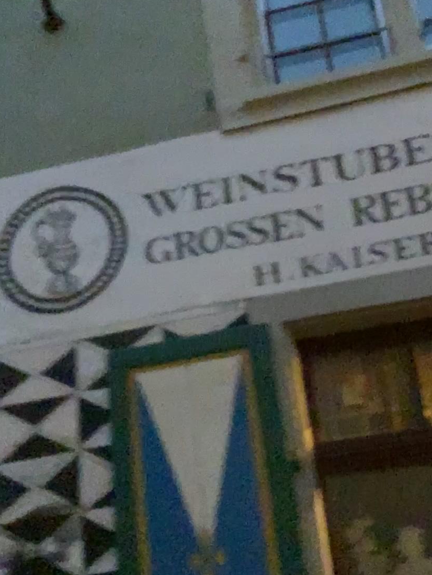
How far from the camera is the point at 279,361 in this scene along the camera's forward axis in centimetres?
363

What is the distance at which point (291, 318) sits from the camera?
12.3ft

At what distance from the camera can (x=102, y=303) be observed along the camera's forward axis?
403cm

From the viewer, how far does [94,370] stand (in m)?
3.88

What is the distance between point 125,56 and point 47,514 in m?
2.44

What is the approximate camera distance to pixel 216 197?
13.4 feet

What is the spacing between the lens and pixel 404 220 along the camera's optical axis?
3789 millimetres

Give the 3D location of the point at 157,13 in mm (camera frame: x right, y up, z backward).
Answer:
(-323, 1515, -4660)

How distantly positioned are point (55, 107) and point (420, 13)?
1.98 metres

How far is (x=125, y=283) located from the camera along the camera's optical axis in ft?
13.2

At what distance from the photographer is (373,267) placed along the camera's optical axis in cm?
374

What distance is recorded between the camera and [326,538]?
3380 mm

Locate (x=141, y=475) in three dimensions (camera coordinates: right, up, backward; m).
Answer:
(-0.31, -0.79, -3.55)

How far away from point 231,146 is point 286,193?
1.33 feet

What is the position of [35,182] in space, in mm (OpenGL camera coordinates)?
(-941, 553, -4413)
